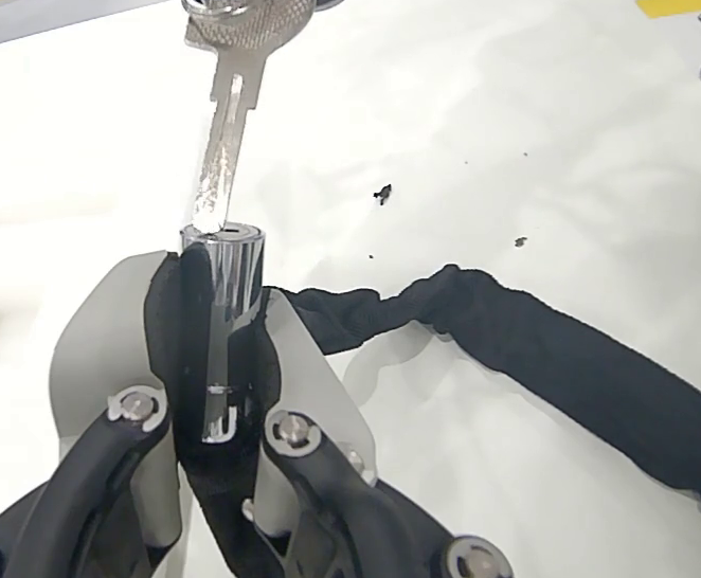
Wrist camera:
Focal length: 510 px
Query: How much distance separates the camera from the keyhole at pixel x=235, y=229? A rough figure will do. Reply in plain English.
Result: About 12 cm.
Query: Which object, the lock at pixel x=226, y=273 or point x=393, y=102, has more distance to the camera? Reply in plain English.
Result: Point x=393, y=102 is farther.
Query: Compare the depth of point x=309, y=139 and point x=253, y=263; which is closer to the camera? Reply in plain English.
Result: Point x=253, y=263 is in front.
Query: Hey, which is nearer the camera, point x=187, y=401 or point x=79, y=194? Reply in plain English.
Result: Point x=187, y=401, I think.
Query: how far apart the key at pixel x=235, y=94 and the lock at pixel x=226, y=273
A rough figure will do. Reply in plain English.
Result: Just about 4 cm.
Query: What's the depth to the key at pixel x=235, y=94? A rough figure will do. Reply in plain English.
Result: Approximately 11 cm.
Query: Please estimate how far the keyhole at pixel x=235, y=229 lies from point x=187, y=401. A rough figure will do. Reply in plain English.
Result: Straight line: 4 cm.
